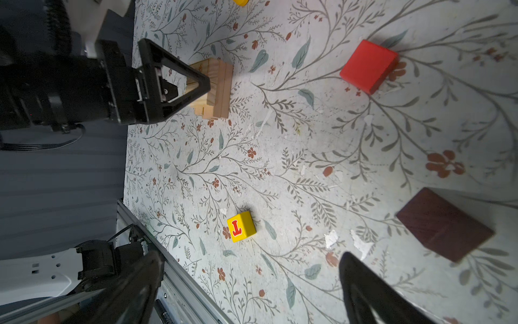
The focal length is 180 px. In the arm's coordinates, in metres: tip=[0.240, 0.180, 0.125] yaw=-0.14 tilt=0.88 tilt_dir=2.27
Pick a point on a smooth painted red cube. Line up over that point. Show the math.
Smooth painted red cube: at (373, 61)
Going straight down, the gripper lands at: (325, 218)
Gap right in the image ≈ 0.048 m
Gap up in the image ≈ 0.126 m
Image right, in the arm's axes = (cos(yaw), sin(yaw)) = (cos(-0.14), sin(-0.14)) = (0.990, -0.140)
Image up, in the arm's axes = (-sin(yaw), cos(yaw)) = (0.140, 0.990)
Move = gap right × image right + gap up × image up = 0.048 × (0.990, -0.140) + 0.126 × (0.140, 0.990) = (0.065, 0.118) m
Goal = tip + move = (0.240, 0.180) + (0.065, 0.118) = (0.305, 0.298) m
Length of the move = √(0.065² + 0.118²) = 0.135 m
Lined up already (within 0.02 m)? 0.135 ≥ 0.02, so no
